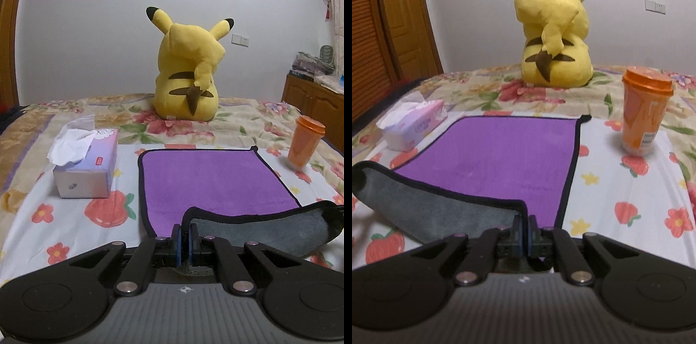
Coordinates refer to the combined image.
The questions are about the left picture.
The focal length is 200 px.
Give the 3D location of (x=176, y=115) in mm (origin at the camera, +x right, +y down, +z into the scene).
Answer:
(14, -186, 633)

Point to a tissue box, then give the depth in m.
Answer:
(86, 169), 0.269 m

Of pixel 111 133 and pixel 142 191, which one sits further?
pixel 111 133

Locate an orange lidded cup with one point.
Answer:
[305, 143]

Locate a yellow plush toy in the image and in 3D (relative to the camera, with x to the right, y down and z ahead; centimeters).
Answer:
(187, 74), at (4.6, -32.0, 58.9)

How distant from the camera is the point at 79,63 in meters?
1.274

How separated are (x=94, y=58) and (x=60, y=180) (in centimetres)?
143.2

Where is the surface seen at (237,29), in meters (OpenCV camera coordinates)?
(0.518, -1.226, 1.284)

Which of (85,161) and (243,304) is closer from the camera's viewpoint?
(243,304)

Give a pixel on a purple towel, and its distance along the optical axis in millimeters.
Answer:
[211,177], 362 millimeters

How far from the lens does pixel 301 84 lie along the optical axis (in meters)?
1.378

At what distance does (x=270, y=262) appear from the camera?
0.068 meters

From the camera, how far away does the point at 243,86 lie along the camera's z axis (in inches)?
63.40

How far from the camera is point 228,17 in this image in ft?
3.989

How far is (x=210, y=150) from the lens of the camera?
17.83 inches

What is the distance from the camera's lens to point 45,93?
1339 millimetres

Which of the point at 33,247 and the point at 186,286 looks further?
the point at 33,247

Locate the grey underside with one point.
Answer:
[264, 230]

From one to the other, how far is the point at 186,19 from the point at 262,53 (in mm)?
742

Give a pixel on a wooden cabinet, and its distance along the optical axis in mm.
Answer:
[343, 116], 981 mm

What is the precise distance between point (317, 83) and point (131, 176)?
1733 mm

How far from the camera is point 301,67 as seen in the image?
1364mm

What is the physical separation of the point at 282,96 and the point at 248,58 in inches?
21.93
